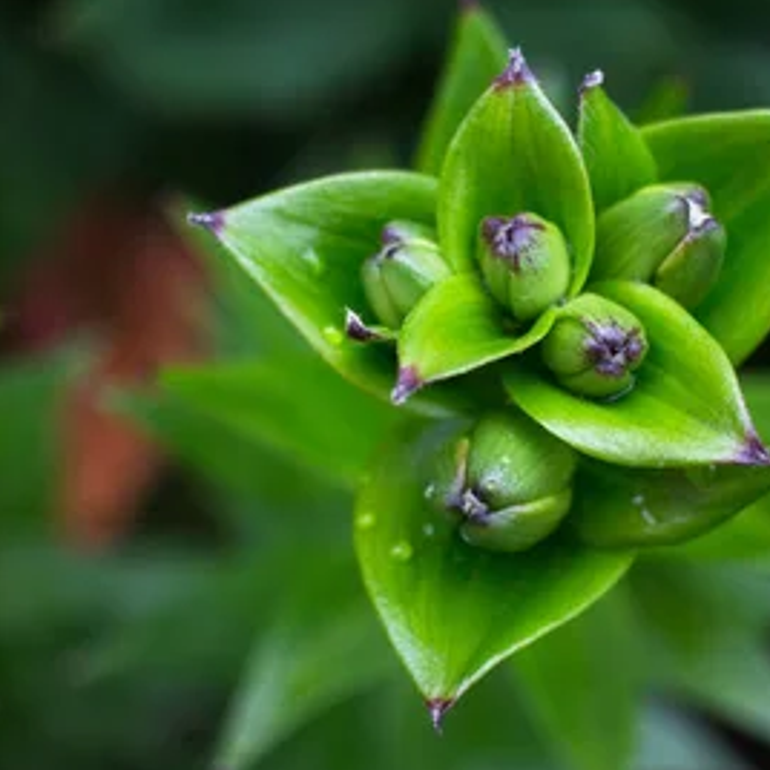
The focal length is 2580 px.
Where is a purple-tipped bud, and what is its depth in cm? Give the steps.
Position in the image: (507, 484)
Edge pixels: (458, 530), (553, 438)
Size in the image = √((553 - 458)² + (530 - 438)²) = 132 px
Physical size ≈ 2.1 cm
Distance from the camera = focal length · physical size / size in the image = 2580 · 2.1 / 132 = 41.0 cm
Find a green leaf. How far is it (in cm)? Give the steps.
Position in the image: (458, 578)
Edge pixels: (360, 489), (535, 639)
Size in the image = √((535 - 360)² + (639 - 489)²) = 230 px
Physical size ≈ 3.7 cm
Distance from the camera = focal length · physical size / size in the image = 2580 · 3.7 / 230 = 41.5 cm
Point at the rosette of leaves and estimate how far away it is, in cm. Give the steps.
Position in the image: (541, 340)
Edge pixels: (392, 639), (662, 122)
Size in the image = √((662 - 392)² + (639 - 122)²) = 583 px
Physical size ≈ 9.3 cm
Distance from the camera = focal length · physical size / size in the image = 2580 · 9.3 / 583 = 41.2 cm
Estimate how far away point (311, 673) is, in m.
0.487
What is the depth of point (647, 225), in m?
0.409
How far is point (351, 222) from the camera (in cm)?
41.8
